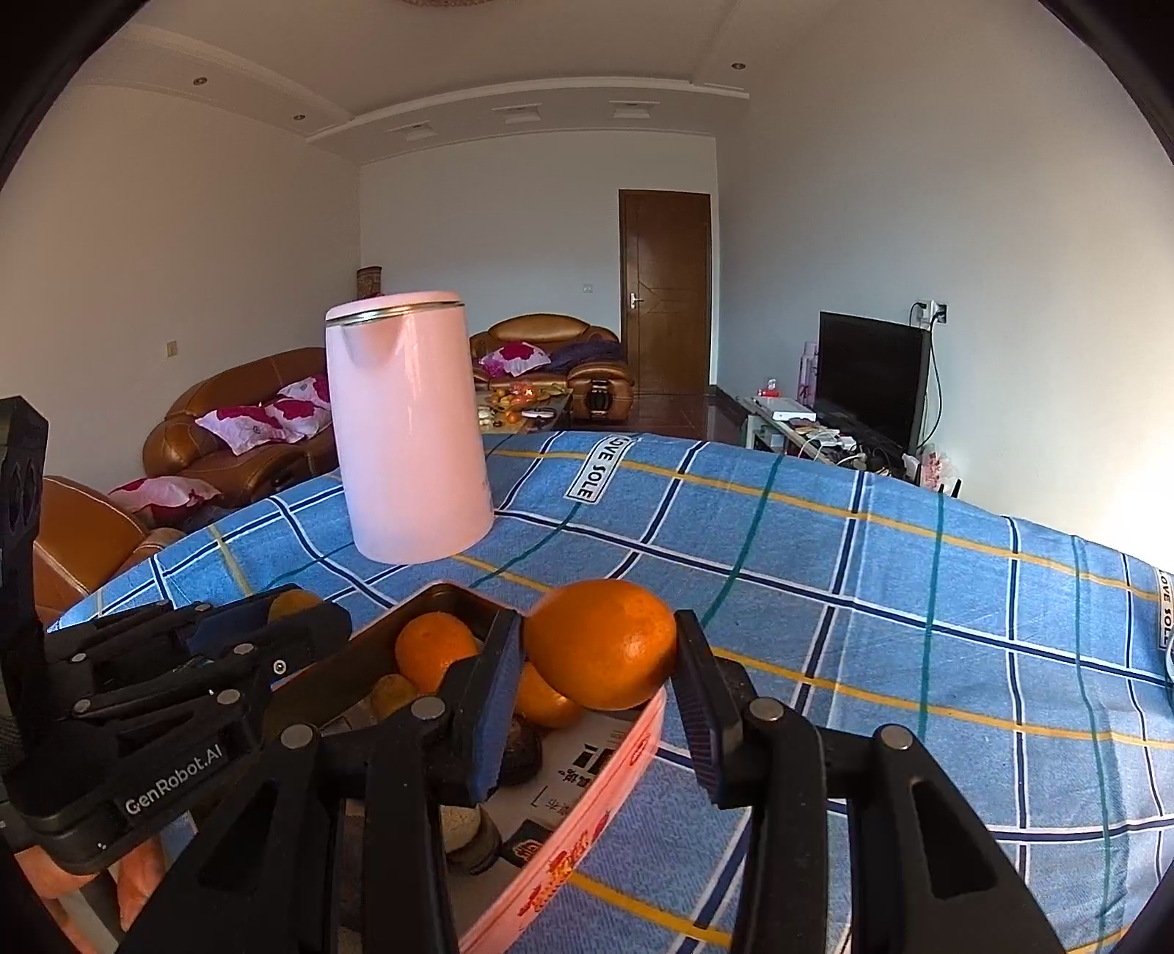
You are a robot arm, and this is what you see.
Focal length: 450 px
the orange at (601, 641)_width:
4 centimeters
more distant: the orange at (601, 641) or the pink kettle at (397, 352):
the pink kettle
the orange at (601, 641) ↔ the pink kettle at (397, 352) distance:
28 centimeters
